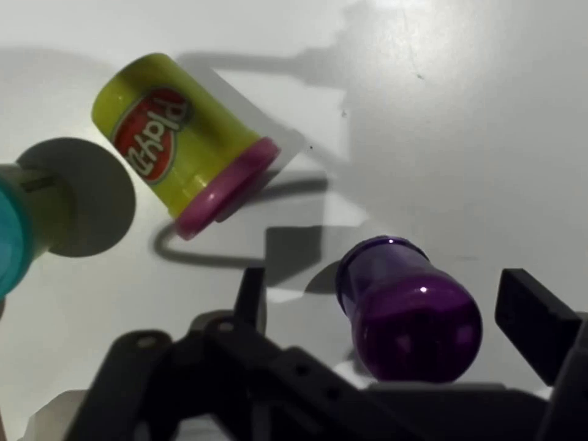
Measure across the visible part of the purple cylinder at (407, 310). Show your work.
Physical span ≈ 3.9 cm
Endpoints: (351, 330), (466, 290)
Apparent span = √((466 - 351)² + (330 - 290)²) = 122 px
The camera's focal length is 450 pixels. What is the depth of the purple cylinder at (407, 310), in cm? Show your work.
Depth = focal length × physical span / apparent span = 450 × 3.9 / 122 = 14.4 cm
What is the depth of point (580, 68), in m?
0.20
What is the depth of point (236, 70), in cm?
18.7
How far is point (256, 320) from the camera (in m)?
0.13
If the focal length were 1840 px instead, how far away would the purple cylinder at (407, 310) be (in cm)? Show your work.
Depth = focal length × physical span / apparent span = 1840 × 3.9 / 122 = 58.8 cm
